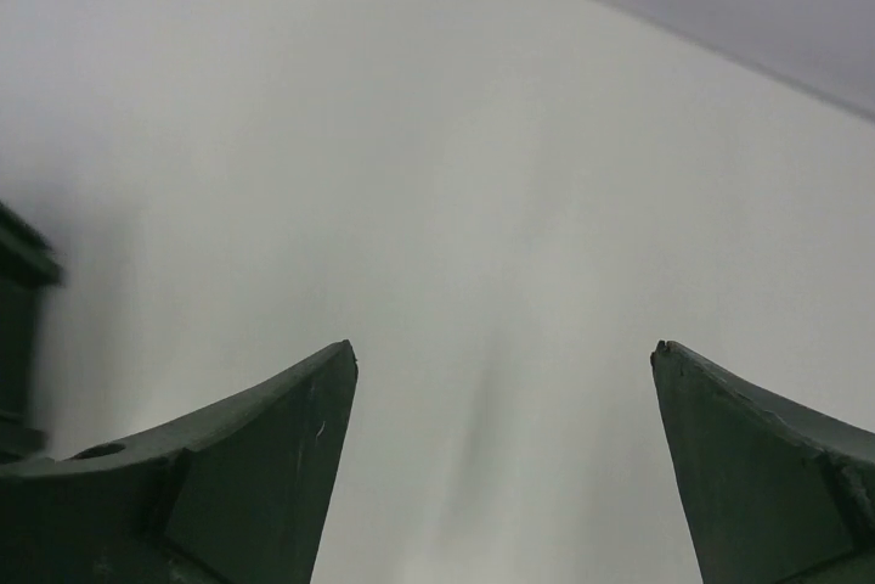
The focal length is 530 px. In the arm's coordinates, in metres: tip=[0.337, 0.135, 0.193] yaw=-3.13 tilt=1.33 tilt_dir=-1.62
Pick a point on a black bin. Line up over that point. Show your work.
Black bin: at (27, 267)
Spot straight below the gripper: (434, 446)
Offset right in the image ≈ -0.218 m
Offset up in the image ≈ 0.079 m
Image right, in the arm's axes = (cos(yaw), sin(yaw)) = (cos(-3.13), sin(-3.13)) = (-1.000, -0.012)
Image up, in the arm's axes = (-sin(yaw), cos(yaw)) = (0.012, -1.000)
Move = offset right × image right + offset up × image up = -0.218 × (-1.000, -0.012) + 0.079 × (0.012, -1.000) = (0.219, -0.076) m
New position = tip + move = (0.337, 0.135) + (0.219, -0.076) = (0.556, 0.059) m
Distance to move = √(0.219² + (-0.076)²) = 0.232 m
Lined up already (within 0.02 m)? 0.232 ≥ 0.02, so no
